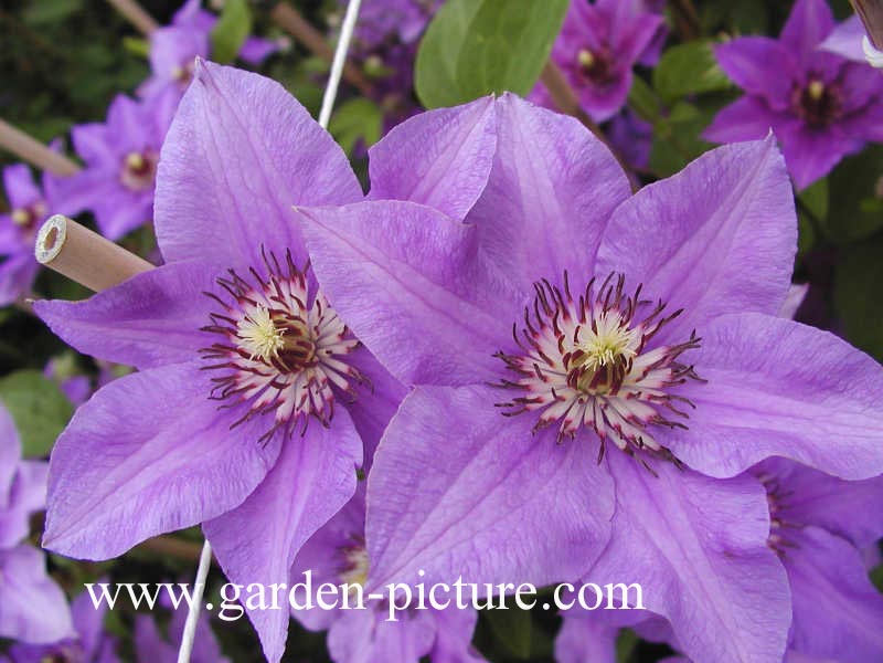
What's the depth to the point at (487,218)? 0.283 m or so.
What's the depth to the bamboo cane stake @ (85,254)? 0.278 m or so.
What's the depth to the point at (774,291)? 0.281 m or so.
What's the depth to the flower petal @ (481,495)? 0.272 m or so.
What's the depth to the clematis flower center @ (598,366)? 0.279 m or so.
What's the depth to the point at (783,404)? 0.276 m or so.
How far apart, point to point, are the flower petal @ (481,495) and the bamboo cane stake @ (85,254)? Roughly 0.094 m.
